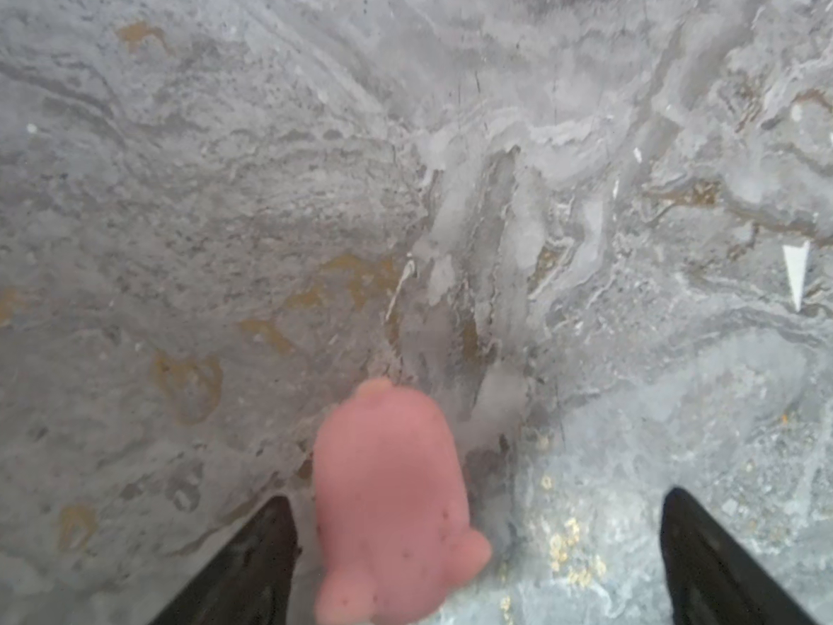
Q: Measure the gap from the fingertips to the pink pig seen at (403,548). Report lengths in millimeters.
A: 16 mm
